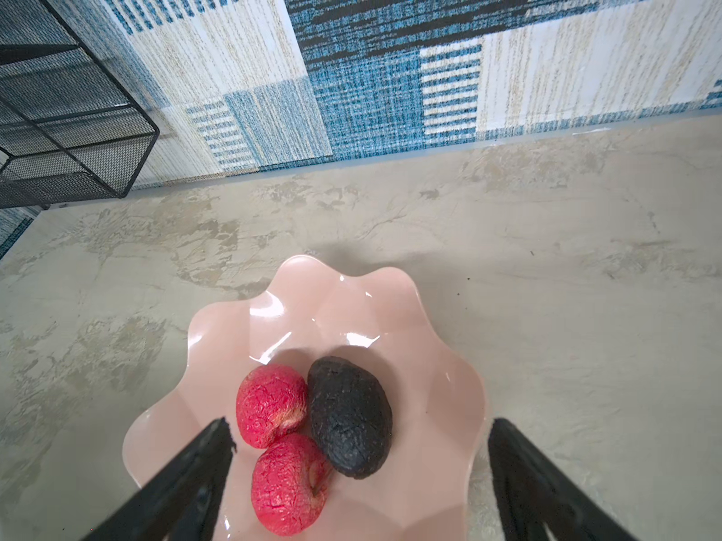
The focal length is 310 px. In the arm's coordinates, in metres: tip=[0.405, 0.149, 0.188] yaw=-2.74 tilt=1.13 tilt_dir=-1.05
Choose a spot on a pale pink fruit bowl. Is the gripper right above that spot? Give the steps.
Pale pink fruit bowl: at (321, 312)
Spot straight below the gripper: (409, 479)
Offset right in the image ≈ -0.069 m
Offset up in the image ≈ 0.125 m
Image right, in the arm's axes = (cos(yaw), sin(yaw)) = (cos(-2.74), sin(-2.74)) = (-0.920, -0.391)
Image up, in the arm's axes = (-sin(yaw), cos(yaw)) = (0.391, -0.920)
Move = offset right × image right + offset up × image up = -0.069 × (-0.920, -0.391) + 0.125 × (0.391, -0.920) = (0.112, -0.088) m
Target = tip + move = (0.405, 0.149) + (0.112, -0.088) = (0.517, 0.061) m
Length of the move = √(0.112² + (-0.088)²) = 0.142 m
Lined up (within 0.02 m)? 0.142 ≥ 0.02, so no
